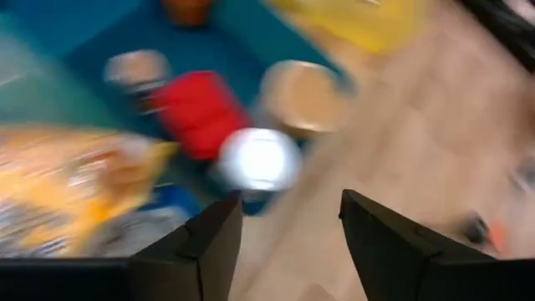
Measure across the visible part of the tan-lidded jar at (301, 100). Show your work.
True size ≈ 6.2 cm
Edge pixels: (289, 135), (315, 63)
Size in the image = √((315 - 289)² + (135 - 63)²) = 77 px
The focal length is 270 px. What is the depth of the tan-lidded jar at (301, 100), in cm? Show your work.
Distance = focal length × true size / size in the image = 270 × 6.2 / 77 = 21.7 cm
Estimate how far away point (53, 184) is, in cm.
15.5
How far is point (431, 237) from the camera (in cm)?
6.6
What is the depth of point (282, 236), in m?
0.291
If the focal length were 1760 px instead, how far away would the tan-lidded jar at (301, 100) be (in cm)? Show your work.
Distance = focal length × true size / size in the image = 1760 × 6.2 / 77 = 141.7 cm
